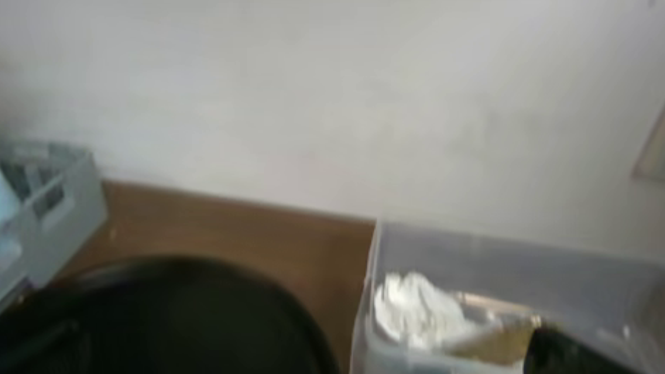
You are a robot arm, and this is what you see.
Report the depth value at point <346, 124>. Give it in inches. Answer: The depth is 24.3 inches.
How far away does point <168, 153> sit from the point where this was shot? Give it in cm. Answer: Roughly 67.4 centimeters.
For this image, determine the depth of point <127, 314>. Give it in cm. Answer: Somewhere near 48.5 centimeters.
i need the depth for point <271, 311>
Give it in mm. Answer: That's 509 millimeters.
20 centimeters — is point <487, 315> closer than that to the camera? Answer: No.
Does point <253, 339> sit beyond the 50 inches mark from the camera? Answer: No.
